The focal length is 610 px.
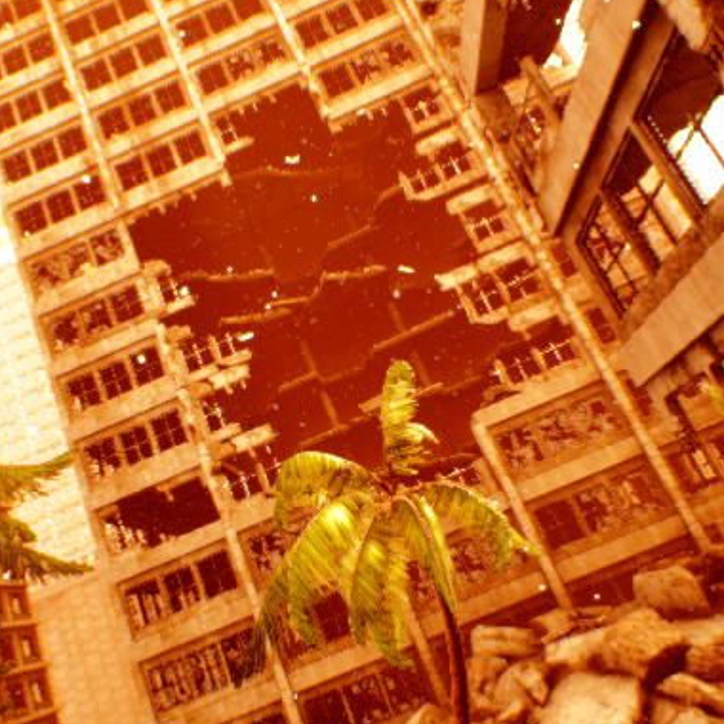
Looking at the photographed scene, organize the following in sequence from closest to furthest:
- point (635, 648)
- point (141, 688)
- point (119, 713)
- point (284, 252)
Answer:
point (635, 648)
point (141, 688)
point (284, 252)
point (119, 713)

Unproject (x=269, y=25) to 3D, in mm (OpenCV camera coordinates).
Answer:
(-4364, -15266, 29873)

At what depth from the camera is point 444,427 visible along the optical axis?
30.0 metres

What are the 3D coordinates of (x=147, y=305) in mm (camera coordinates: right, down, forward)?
(-9112, -2264, 25736)

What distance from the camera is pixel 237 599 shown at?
21.3m

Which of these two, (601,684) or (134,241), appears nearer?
(601,684)

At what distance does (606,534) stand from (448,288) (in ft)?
35.5

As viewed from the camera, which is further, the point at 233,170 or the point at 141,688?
the point at 233,170

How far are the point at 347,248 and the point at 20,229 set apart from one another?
1543cm

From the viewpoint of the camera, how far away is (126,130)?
31455 mm

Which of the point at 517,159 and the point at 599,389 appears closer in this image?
the point at 517,159

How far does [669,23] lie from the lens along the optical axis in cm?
690

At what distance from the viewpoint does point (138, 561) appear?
22.0 meters

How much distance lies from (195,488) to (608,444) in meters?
17.2

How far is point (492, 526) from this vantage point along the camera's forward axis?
10.0 m

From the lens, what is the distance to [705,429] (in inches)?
867

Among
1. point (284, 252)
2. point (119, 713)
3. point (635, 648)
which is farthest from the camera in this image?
point (119, 713)

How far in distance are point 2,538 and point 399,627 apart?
25.2 ft

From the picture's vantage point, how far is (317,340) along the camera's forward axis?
32.9m

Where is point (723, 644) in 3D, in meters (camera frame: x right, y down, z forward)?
(8.50, 6.74, 14.23)

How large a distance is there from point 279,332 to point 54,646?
56.1m

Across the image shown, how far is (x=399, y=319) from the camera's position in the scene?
3215 cm

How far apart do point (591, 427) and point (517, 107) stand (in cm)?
1898
